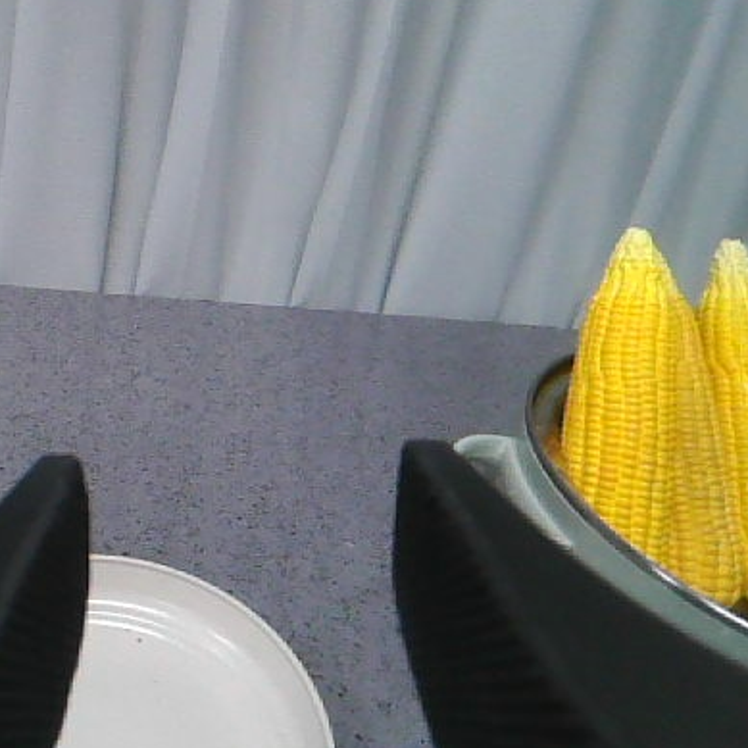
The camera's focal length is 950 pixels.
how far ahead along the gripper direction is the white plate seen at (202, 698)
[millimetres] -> About 222 mm along the axis.
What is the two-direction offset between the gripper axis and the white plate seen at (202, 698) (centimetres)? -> Shift 1.2 cm left and 25.5 cm down.
